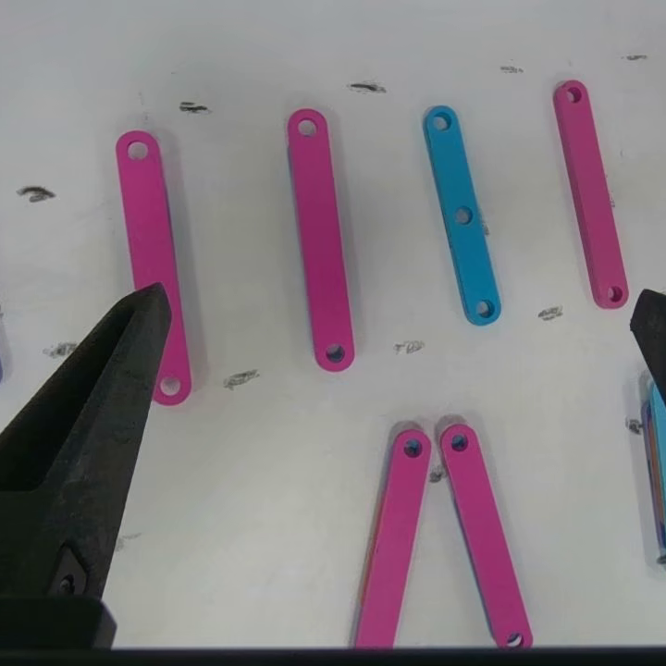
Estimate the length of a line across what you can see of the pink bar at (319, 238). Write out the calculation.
True span ≈ 13.2 cm
Opposite edges: (304, 108), (336, 371)
Span in the image = √((336 - 304)² + (371 - 108)²) = 265 px
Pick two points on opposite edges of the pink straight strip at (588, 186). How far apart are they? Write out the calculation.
True span ≈ 13.0 cm
Opposite edges: (567, 82), (614, 308)
Span in the image = √((614 - 567)² + (308 - 82)²) = 231 px
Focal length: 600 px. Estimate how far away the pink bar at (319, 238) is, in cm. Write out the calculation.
Depth = focal length × true span / span in the image = 600 × 13.2 / 265 = 29.9 cm
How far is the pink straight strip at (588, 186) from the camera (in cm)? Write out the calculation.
Depth = focal length × true span / span in the image = 600 × 13.0 / 231 = 33.8 cm
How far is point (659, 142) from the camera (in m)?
0.347
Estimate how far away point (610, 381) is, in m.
0.339
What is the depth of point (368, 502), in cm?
31.2
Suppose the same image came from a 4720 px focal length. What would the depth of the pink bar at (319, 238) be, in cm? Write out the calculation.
Depth = focal length × true span / span in the image = 4720 × 13.2 / 265 = 235.1 cm
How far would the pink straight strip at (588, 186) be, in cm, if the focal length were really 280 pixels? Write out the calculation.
Depth = focal length × true span / span in the image = 280 × 13.0 / 231 = 15.8 cm
